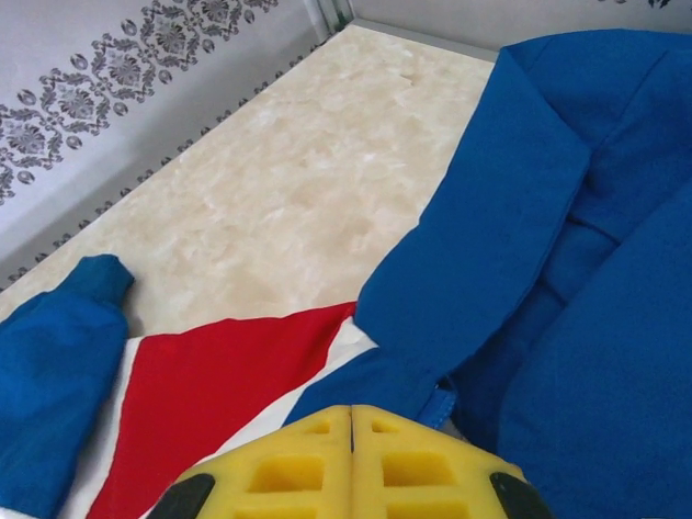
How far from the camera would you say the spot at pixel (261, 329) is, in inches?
It's roughly 10 in from the lens.
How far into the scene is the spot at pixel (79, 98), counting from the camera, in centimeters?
That's 44 cm.
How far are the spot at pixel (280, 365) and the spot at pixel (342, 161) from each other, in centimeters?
About 19 cm apart.
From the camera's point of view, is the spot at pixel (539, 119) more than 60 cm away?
Nope
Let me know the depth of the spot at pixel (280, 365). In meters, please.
The depth is 0.22 m.
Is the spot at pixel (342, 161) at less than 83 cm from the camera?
Yep
